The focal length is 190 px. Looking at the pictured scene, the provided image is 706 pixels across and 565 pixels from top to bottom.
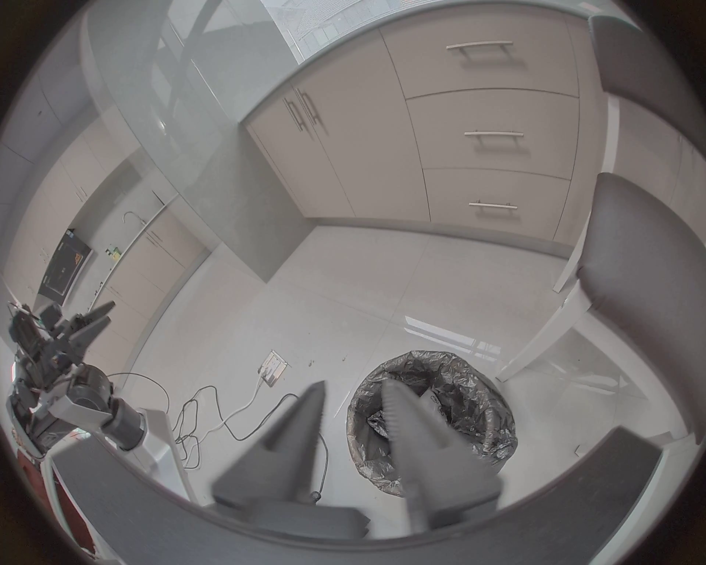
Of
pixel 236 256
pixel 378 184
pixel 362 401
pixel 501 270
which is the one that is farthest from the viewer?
pixel 236 256

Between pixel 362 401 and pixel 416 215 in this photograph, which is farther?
pixel 416 215

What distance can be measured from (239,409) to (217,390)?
0.20 m

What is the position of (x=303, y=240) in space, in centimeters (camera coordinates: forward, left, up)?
(120.9, 32.1, 28.0)

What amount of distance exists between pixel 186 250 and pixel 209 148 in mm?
1705

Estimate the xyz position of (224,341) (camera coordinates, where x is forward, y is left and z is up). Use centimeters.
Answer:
(90.8, 70.7, -31.9)

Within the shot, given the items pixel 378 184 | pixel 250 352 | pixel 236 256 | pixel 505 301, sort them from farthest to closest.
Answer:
pixel 236 256 > pixel 250 352 > pixel 378 184 > pixel 505 301

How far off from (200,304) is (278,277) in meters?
0.88

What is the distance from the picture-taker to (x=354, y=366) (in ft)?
1.94

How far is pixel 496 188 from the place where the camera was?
1.479 ft

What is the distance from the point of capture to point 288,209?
3.480 ft

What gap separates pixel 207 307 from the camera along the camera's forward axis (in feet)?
3.98

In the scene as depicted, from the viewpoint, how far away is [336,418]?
503 millimetres

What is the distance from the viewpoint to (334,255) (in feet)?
3.24

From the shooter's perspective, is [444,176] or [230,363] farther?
[230,363]

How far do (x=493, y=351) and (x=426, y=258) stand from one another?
431 millimetres

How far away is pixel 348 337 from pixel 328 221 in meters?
0.79

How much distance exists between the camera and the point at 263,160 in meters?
0.85

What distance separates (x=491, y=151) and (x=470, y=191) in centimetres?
14.9

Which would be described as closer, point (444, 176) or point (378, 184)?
point (444, 176)

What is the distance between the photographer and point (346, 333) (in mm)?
677

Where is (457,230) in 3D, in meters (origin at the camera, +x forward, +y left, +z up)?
(0.725, -0.442, 0.221)

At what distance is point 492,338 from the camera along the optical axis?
0.47 m
